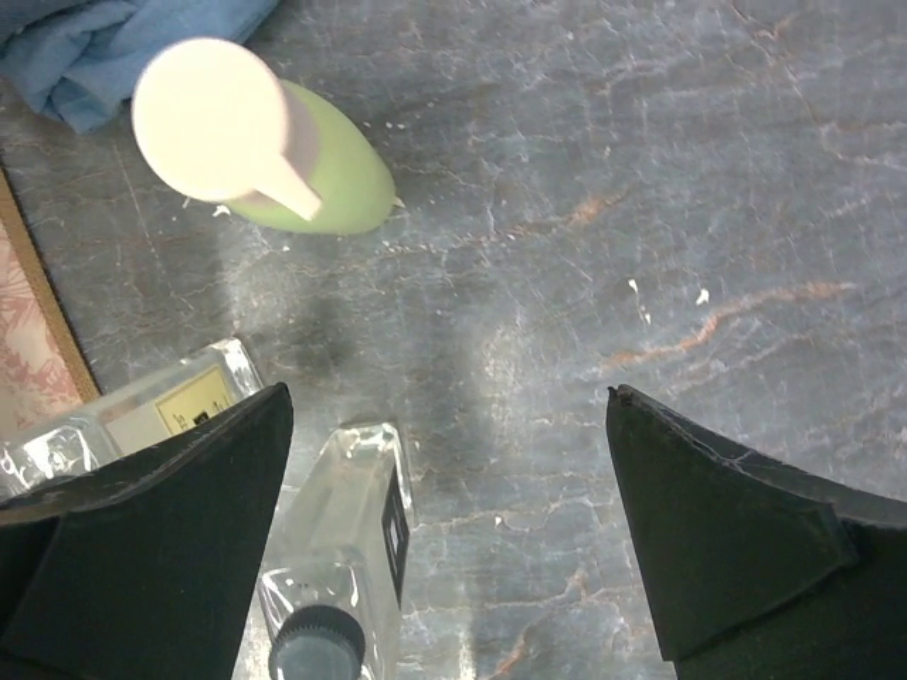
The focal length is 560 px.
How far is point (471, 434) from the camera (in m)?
0.377
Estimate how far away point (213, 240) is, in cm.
35.2
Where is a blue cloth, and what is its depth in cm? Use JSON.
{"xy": [74, 64], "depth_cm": 30.5}
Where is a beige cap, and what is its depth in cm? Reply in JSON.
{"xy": [213, 121], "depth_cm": 16.7}
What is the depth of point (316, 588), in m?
0.214
